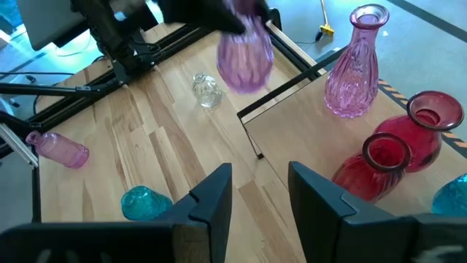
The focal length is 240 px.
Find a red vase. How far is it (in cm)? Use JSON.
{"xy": [435, 112], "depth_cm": 22.1}
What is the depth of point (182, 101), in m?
0.631
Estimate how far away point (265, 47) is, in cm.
22.8
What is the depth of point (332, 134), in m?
0.334
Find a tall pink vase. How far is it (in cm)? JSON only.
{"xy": [351, 91], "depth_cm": 30.3}
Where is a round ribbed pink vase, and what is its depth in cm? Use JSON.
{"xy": [245, 51], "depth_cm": 22.2}
